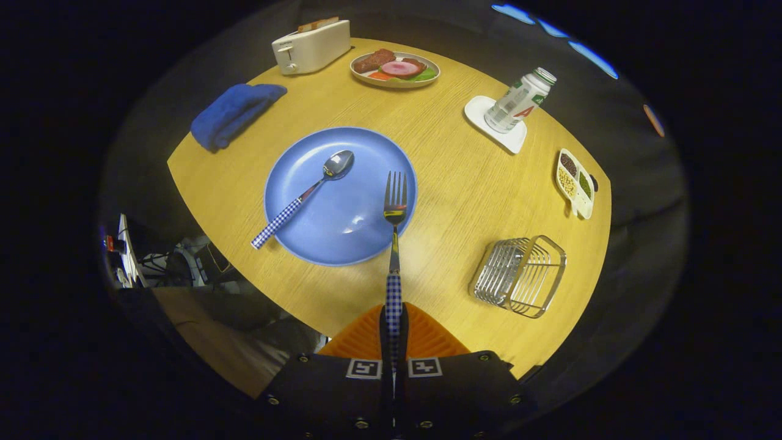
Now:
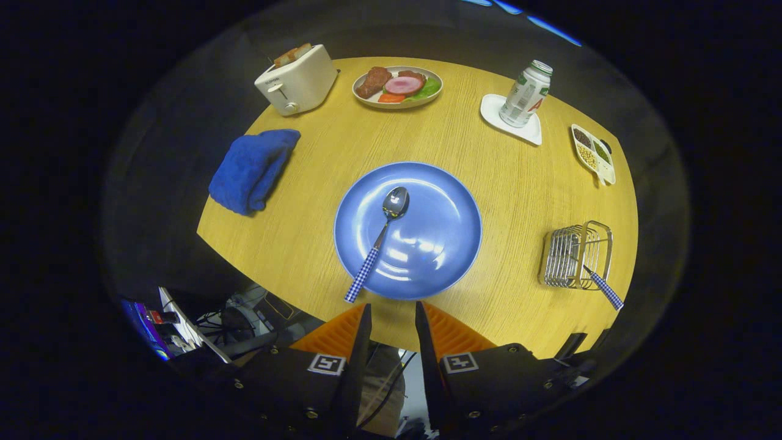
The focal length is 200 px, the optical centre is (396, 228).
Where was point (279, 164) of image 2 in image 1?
[254, 111]
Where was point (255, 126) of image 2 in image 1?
[256, 79]
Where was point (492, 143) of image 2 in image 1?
[463, 137]
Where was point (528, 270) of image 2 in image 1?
[459, 274]
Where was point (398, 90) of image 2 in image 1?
[391, 71]
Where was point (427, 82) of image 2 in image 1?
[424, 71]
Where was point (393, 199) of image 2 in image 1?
[336, 159]
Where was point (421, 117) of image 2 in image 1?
[402, 98]
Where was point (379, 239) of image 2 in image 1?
[307, 193]
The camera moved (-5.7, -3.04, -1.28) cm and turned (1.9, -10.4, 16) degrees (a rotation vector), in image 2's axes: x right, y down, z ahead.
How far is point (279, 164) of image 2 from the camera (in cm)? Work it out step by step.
In image 1: (254, 111)
Lens distortion: too large to triangulate
Depth ≈ 30.6 cm
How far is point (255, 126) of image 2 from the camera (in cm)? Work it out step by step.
In image 1: (256, 79)
Lens distortion: too large to triangulate
Depth ≈ 38.5 cm
